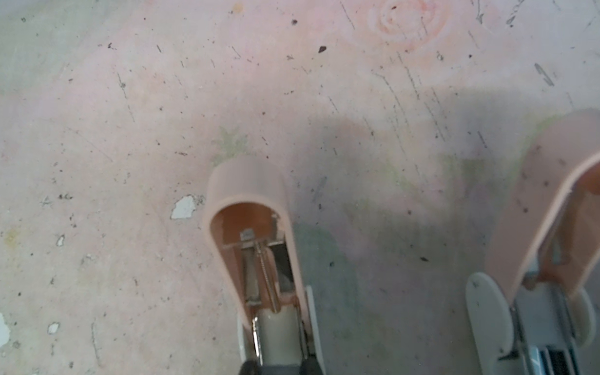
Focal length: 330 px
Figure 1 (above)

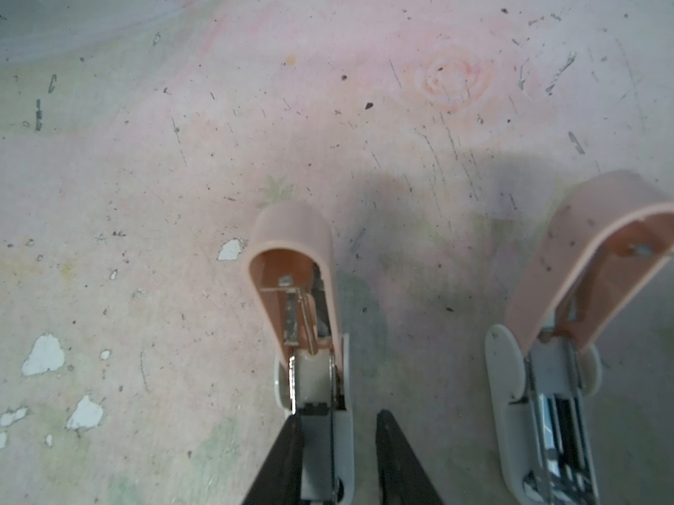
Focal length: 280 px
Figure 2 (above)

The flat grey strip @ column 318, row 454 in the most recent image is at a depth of 9.6 cm.
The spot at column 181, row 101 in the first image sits 16.4 cm from the camera.
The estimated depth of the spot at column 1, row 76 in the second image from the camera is 17.6 cm.
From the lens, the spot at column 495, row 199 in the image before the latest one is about 14.5 cm away.
